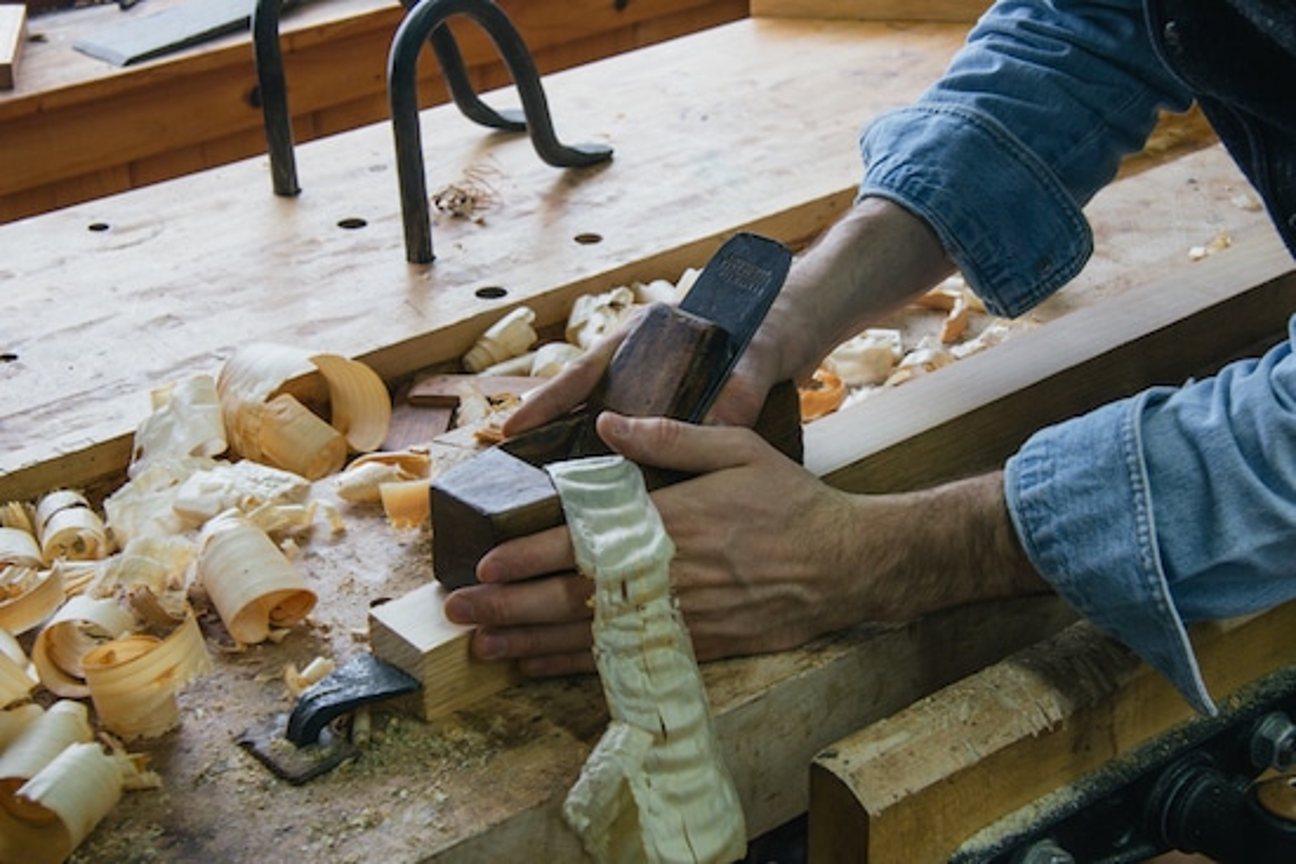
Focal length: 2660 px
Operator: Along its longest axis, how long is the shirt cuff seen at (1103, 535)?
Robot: About 13.3cm
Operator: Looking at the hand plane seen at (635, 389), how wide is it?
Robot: About 5.4cm
